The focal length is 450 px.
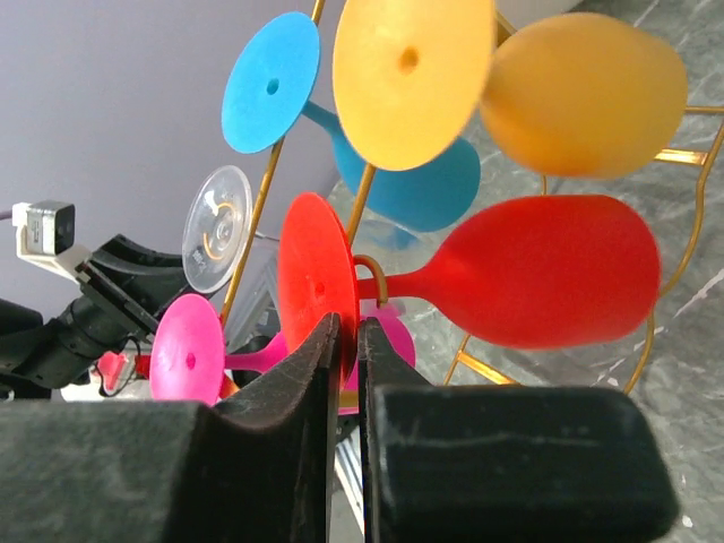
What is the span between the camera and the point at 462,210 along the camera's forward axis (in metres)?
0.321

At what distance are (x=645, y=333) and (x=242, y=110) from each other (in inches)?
14.47

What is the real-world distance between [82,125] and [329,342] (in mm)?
617

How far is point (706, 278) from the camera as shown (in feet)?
1.171

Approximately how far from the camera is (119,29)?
20.52 inches

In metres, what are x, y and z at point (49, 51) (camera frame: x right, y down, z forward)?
(-0.370, -0.250, 0.507)

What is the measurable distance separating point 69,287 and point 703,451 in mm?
857

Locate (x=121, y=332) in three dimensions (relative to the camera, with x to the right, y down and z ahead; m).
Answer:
(-0.233, 0.060, 0.413)

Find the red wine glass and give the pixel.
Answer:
(543, 272)

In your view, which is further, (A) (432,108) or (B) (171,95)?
(B) (171,95)

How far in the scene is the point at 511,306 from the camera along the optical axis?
173mm

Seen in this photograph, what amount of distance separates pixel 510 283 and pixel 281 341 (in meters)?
0.169

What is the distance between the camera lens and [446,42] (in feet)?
0.451

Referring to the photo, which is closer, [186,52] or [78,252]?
[78,252]

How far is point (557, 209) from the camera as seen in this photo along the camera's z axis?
182 millimetres

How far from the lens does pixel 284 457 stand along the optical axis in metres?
0.051

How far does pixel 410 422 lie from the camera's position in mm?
32

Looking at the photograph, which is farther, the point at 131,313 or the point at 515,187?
the point at 515,187
